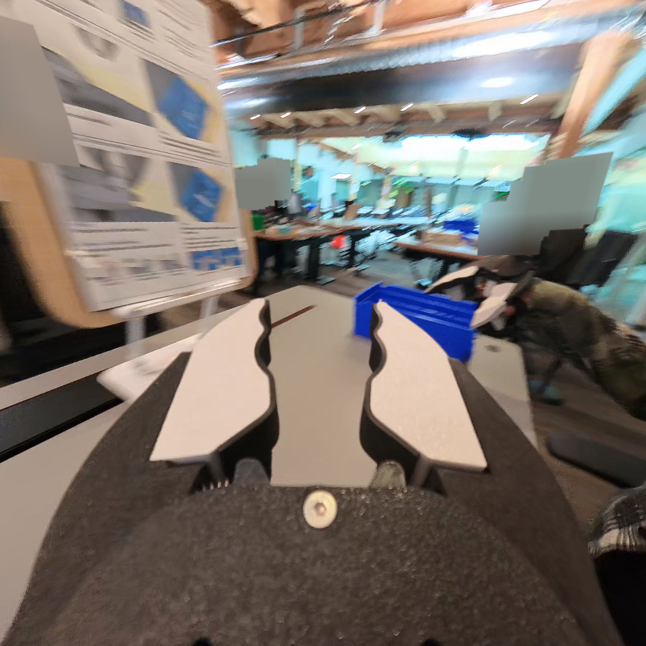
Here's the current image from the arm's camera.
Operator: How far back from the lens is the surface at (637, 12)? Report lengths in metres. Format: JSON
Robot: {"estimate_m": 2.181}
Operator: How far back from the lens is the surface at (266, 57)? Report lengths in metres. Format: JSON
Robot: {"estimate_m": 4.342}
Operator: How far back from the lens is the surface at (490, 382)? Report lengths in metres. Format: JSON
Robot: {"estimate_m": 0.579}
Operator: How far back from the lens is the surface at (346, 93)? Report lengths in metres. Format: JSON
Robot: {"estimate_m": 4.099}
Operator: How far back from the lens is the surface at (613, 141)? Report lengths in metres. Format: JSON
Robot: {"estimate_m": 4.470}
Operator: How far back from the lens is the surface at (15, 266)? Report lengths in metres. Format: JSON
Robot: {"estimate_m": 0.835}
